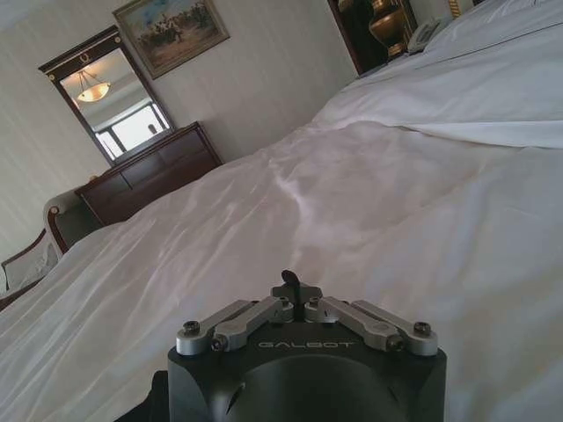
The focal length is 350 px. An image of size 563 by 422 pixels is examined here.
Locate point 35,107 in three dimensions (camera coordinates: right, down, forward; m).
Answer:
(-2.087, -0.922, 2.951)

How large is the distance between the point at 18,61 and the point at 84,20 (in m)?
0.649

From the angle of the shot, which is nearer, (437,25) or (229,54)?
(437,25)

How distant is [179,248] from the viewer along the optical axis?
0.629 metres

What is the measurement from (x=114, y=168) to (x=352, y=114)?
2.420 metres

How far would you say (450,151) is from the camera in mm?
436

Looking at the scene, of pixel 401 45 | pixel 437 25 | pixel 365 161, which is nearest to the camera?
pixel 365 161

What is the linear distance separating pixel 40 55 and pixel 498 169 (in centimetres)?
359.8

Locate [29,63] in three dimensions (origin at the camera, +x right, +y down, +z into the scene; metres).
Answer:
(-2.079, -1.265, 2.867)

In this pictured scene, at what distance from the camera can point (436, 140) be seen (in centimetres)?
49.0

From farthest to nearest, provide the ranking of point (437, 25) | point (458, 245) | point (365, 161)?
1. point (437, 25)
2. point (365, 161)
3. point (458, 245)

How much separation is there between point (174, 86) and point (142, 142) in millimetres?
589

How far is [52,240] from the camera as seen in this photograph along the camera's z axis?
8.399ft

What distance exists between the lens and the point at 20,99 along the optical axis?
291.8 centimetres

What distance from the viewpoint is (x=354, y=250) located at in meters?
0.340

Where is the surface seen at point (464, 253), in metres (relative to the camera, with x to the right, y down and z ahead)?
(0.137, 0.029, 0.251)

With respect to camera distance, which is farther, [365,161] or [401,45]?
[401,45]

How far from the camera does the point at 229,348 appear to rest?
121 mm

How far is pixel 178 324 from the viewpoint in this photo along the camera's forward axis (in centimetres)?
37.9

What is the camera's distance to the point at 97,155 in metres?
3.119

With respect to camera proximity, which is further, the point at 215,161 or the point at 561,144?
the point at 215,161

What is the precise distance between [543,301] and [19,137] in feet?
12.320

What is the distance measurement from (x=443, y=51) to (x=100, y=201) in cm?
274.7
